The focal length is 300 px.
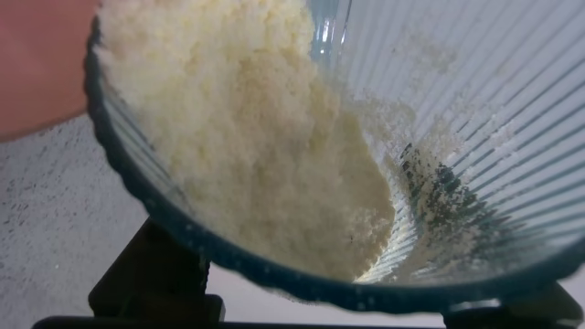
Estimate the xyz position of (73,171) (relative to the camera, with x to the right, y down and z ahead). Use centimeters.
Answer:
(-14.9, 0.2, 20.2)

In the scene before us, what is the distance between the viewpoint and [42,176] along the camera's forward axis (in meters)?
0.18

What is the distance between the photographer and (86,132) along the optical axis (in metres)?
0.19

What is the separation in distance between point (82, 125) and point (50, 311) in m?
0.22

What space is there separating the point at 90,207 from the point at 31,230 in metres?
0.06

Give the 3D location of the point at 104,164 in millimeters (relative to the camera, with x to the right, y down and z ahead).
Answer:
(-148, -2, 234)

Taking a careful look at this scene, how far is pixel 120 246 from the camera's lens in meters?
0.37

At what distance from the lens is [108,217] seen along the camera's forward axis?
293mm

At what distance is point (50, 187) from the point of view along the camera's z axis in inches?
7.43

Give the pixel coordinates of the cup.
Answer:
(475, 109)

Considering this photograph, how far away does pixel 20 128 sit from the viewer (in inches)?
5.66

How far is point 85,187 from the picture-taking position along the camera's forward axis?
0.23 metres

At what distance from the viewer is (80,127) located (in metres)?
0.18

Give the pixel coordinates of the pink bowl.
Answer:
(37, 63)
